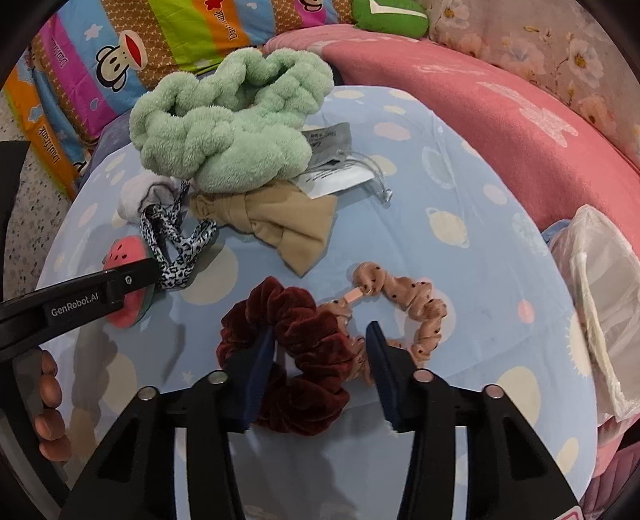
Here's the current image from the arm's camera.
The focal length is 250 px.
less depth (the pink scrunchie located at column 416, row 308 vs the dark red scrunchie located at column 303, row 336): dark red scrunchie
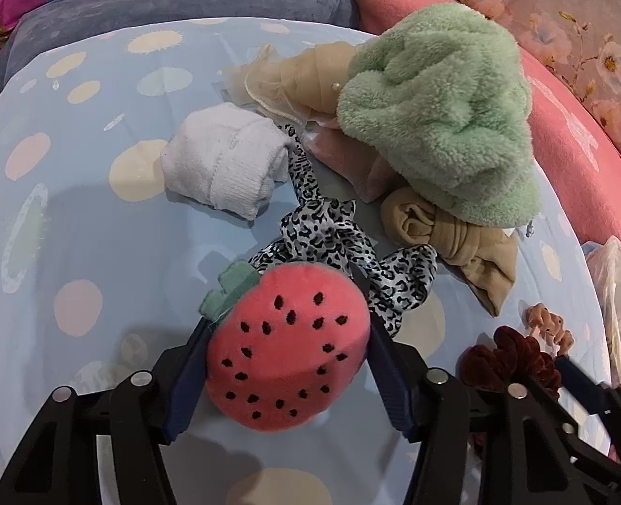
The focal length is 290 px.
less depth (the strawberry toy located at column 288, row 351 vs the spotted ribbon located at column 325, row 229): strawberry toy
